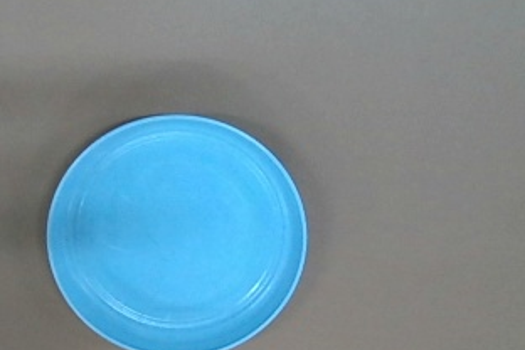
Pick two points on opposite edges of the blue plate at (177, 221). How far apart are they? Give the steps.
Physical span: about 19.6 cm
Edges: (47, 236), (305, 236)
Span in pixels = 305 - 47 = 258 px
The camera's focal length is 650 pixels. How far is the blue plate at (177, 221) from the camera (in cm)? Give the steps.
Distance = focal length * physical span / span in pixels = 650 * 19.6 / 258 = 49.4 cm
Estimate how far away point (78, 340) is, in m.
0.55
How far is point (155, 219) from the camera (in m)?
0.51
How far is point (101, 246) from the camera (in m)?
0.52
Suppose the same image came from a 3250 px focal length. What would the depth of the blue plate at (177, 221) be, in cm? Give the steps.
Distance = focal length * physical span / span in pixels = 3250 * 19.6 / 258 = 246.9 cm
